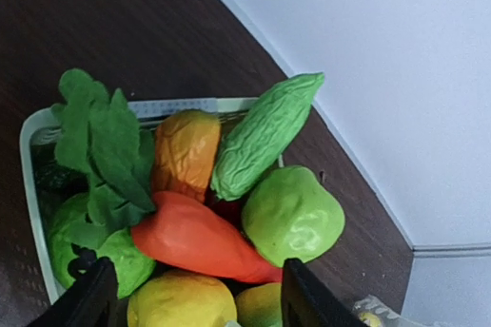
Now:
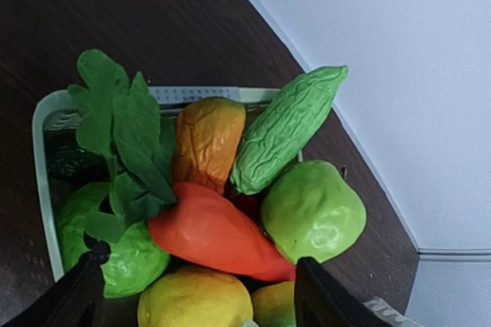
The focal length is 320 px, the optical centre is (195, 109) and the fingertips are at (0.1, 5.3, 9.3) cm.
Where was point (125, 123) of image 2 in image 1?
[104, 137]
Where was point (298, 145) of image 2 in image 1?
[275, 152]
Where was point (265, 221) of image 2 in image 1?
[244, 226]
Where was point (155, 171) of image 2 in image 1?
[134, 182]
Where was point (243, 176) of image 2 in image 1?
[222, 183]
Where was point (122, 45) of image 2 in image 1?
[106, 60]
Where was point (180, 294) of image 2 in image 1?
[164, 296]
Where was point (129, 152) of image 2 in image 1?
[109, 165]
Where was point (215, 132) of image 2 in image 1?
[191, 143]
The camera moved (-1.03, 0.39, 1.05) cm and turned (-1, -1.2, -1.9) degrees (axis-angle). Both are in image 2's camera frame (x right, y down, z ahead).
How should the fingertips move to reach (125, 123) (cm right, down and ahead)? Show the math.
Match in image 1: (104, 137)
Lens distortion: too large to triangulate
Depth by eye ≈ 14.7 cm
Right of the camera = (x − centre x) × depth ÷ focal length = (125 − 195) × 14.7 ÷ 320 = -3.2 cm
Down from the camera = (y − centre y) × depth ÷ focal length = (123 − 109) × 14.7 ÷ 320 = 0.6 cm
From the fingertips = (right, down, depth) − fingertips = (-3.2, 0.6, 14.7) − (0.1, 5.3, 9.3) = (-3.3, -4.7, 5.4) cm
Is that point where the fingertips would close? no
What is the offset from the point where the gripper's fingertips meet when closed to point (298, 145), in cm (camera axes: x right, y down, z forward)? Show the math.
Match in image 1: (275, 152)
Lens distortion: too large to triangulate
Depth by eye ≈ 22.0 cm
Right of the camera ≈ 7.3 cm
Down from the camera ≈ 2.6 cm
From the fingertips = (right, down, depth) − fingertips = (7.3, 2.6, 22.0) − (0.1, 5.3, 9.3) = (7.2, -2.7, 12.7) cm
Is that point where the fingertips would close? no
